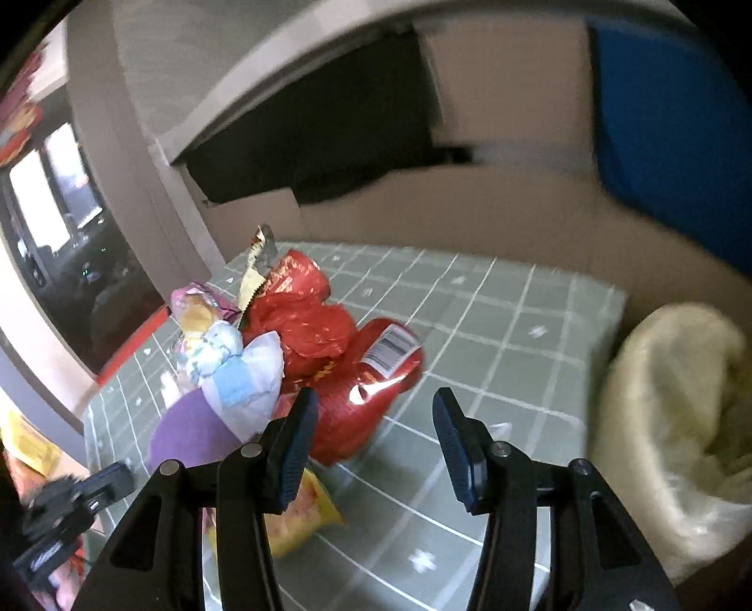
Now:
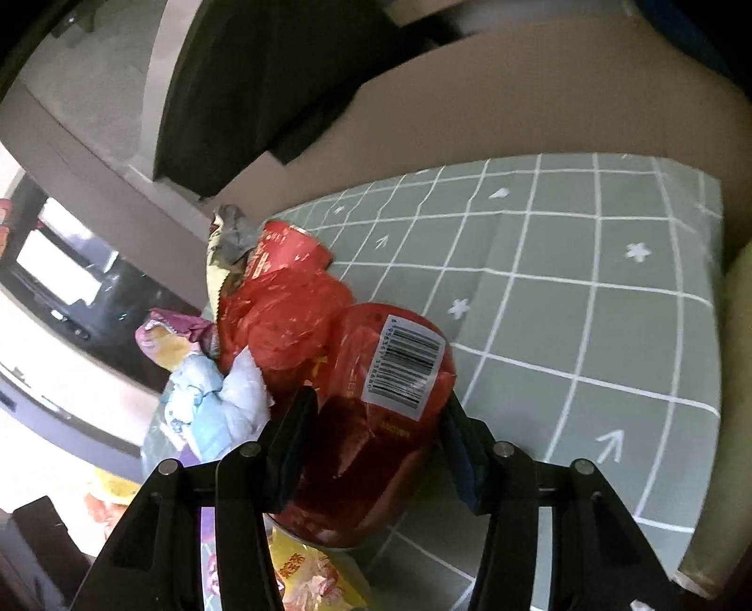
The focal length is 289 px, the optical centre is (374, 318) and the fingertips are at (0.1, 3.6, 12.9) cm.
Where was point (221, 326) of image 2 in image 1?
[249, 312]
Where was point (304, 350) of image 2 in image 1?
[327, 350]
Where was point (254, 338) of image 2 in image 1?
[287, 329]
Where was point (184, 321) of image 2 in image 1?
[221, 299]
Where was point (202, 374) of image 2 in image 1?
[233, 340]
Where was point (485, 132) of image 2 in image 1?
[462, 234]
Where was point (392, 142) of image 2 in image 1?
[393, 221]
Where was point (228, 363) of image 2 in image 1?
[248, 339]
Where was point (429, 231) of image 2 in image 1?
[404, 293]
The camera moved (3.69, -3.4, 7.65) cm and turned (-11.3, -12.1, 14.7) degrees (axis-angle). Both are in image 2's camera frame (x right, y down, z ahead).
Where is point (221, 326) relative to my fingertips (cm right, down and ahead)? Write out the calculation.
Same point in image 1: (249, 312)
Lens distortion: too large to triangulate
Estimated depth: about 16.4 cm
Right of the camera: about -9.7 cm
Down from the camera: about 0.5 cm
From the fingertips = (right, down, depth) - fingertips = (-9.7, 0.5, 16.4) - (0.1, 3.6, 12.9) = (-9.8, -3.1, 3.5) cm
Is that point where the fingertips would close? no
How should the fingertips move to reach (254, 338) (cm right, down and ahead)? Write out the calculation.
Same point in image 1: (287, 329)
Lens distortion: small
With the camera's turn undone = (287, 329) rotated by (11.3, 12.1, -14.7) degrees = (348, 286)
Shift in x = 348 - 254 = 94 px
Pixels from centre = 348 - 374 = -26 px
Depth = (focal length * move right - pixels from centre * move ahead) / shift = (289 * 3.69 - (-26) * 7.65) / 94 = (1066.41 - (-198.9)) / 94 = 1265.31 / 94 = 13.5 cm
Right of the camera: about -6.0 cm
Down from the camera: about 1.0 cm
From the fingertips = (right, down, depth) - fingertips = (-6.0, 1.0, 13.5) - (0.1, 3.6, 12.9) = (-6.1, -2.6, 0.6) cm
Is that point where the fingertips would close? no
